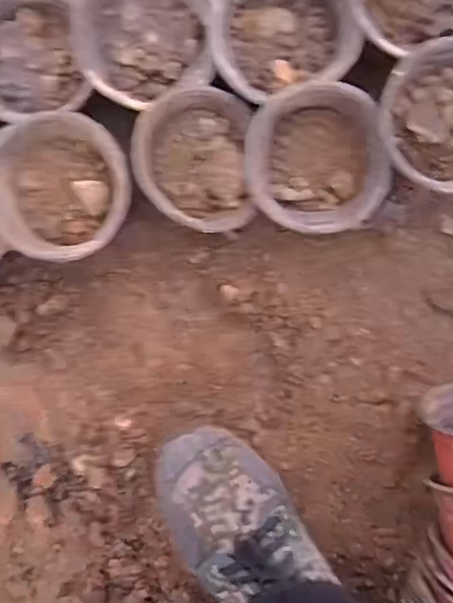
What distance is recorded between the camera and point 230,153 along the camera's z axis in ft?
1.35

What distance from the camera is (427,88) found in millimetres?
395

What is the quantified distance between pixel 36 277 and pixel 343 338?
25.8 centimetres

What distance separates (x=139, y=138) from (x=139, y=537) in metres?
0.31

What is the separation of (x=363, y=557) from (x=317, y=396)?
0.13m

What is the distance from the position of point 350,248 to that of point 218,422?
0.570 ft

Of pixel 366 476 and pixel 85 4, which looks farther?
pixel 366 476

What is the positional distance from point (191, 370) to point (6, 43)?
0.921ft

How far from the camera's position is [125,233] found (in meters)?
0.46

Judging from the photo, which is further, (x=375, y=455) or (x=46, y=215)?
(x=375, y=455)

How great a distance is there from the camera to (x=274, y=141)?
16.08 inches

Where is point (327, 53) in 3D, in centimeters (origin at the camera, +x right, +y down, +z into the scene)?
(7.2, -17.8, 40.9)

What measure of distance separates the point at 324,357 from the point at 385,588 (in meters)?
0.19

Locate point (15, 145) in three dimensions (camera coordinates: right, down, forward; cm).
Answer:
(-14.7, -10.8, 40.3)

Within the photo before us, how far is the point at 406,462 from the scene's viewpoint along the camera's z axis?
1.498ft

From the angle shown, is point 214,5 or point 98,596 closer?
point 214,5

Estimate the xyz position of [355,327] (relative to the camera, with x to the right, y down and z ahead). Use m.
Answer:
(0.103, 0.021, 0.455)

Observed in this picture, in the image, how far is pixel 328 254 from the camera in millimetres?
453

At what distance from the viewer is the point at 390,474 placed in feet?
1.51

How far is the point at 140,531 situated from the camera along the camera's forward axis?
46.4 centimetres

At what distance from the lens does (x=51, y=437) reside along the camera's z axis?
48.8 cm
